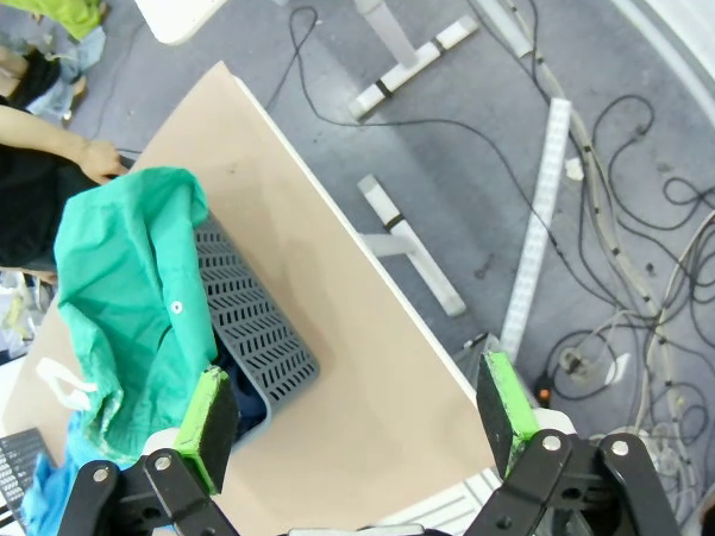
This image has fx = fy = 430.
* **depth reading for the green pants seen at x=130, y=282:** 43.6 cm
* **the surface at x=151, y=159 depth:** 56.0 cm
* **line length the surface at x=229, y=533 to the green pants seen at x=130, y=282:** 43.1 cm
* **distance camera to the surface at x=408, y=460:** 46.1 cm
* **which nearer the surface at x=169, y=77 vs the surface at x=691, y=359:** the surface at x=691, y=359
* **the surface at x=388, y=411 depth estimate:** 46.4 cm
* **relative depth the surface at x=684, y=266 wrt the surface at x=229, y=533:** 97.3 cm
